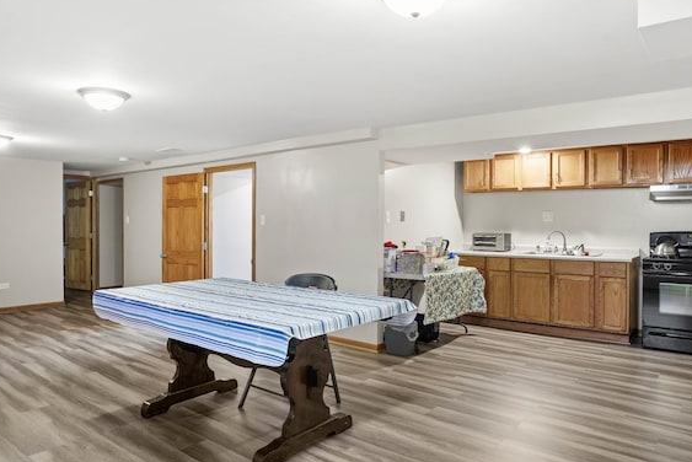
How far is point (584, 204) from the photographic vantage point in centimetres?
568

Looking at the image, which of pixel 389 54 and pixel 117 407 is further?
pixel 117 407

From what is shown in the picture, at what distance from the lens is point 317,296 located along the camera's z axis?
325 centimetres

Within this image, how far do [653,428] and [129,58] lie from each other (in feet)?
12.4

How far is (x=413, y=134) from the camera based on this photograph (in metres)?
4.51

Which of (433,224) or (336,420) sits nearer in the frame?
(336,420)

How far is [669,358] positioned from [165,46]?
480cm

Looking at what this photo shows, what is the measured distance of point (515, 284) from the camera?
559 centimetres

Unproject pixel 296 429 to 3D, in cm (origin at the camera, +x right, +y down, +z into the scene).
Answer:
(-27, 110, 270)

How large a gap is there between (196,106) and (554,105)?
2810 mm

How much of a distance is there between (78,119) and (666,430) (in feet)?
16.6

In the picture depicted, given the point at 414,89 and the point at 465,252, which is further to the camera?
the point at 465,252

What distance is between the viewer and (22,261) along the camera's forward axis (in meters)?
6.88

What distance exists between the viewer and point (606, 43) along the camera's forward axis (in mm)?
2485

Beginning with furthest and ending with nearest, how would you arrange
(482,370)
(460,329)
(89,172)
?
1. (89,172)
2. (460,329)
3. (482,370)

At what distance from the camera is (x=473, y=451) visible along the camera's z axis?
8.63 ft

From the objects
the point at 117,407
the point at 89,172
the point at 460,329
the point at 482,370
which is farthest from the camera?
the point at 89,172

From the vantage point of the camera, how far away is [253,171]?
5.84 m

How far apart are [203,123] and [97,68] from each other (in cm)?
156

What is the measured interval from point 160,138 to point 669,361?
542 cm

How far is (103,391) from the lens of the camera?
362cm

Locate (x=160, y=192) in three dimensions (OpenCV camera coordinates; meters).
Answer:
(-2.70, -0.57, 7.15)

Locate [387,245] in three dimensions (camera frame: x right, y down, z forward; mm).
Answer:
(443, 148, 5123)
